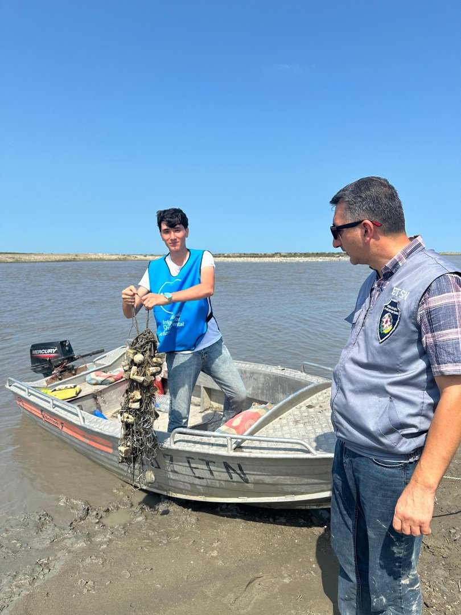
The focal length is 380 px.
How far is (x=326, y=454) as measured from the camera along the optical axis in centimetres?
312

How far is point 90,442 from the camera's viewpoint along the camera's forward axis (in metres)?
4.56

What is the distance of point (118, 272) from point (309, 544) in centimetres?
4426

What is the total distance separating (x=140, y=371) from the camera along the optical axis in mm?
3191

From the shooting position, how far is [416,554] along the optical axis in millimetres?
1810

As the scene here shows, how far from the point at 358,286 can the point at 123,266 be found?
43.6 m

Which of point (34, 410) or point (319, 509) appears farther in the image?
point (34, 410)

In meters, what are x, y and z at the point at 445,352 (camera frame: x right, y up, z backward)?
(0.79, -0.17, -1.40)

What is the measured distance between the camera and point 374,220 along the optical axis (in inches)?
66.2

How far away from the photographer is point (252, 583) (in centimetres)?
306

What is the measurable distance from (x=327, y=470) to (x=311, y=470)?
0.45ft

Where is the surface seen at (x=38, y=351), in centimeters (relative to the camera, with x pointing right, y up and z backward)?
(-349, -80, -688)

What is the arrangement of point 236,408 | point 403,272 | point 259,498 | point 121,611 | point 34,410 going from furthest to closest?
point 34,410 → point 236,408 → point 259,498 → point 121,611 → point 403,272

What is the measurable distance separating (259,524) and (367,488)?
2.38m

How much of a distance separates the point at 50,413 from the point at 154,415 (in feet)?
7.70

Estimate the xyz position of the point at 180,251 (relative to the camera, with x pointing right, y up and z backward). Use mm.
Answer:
(-470, 523, -3541)

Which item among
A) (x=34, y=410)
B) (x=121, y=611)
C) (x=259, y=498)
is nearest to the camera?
(x=121, y=611)

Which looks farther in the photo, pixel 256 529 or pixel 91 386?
pixel 91 386

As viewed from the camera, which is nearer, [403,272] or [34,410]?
[403,272]

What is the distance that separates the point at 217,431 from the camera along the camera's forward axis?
3850 millimetres

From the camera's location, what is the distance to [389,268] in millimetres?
1707

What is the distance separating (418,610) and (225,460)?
71.8 inches

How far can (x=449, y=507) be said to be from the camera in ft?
12.5
